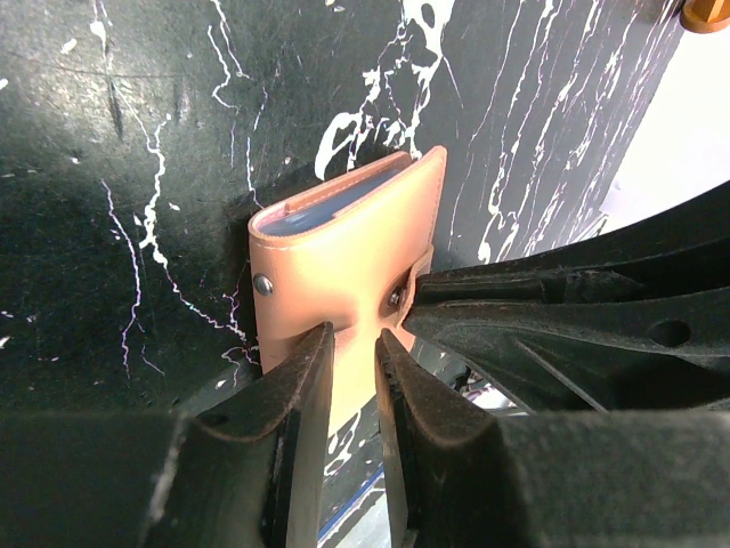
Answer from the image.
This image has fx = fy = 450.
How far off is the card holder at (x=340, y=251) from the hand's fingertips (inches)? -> The card holder at (x=340, y=251) is 1.4 inches away.
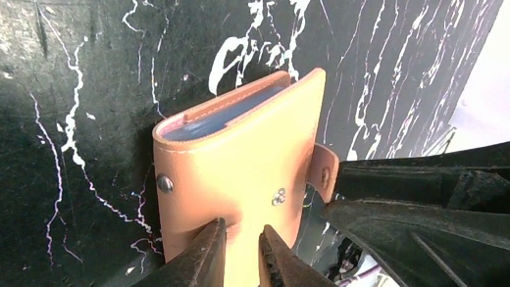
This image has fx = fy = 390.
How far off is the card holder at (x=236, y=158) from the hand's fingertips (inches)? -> The card holder at (x=236, y=158) is 1.4 inches away.
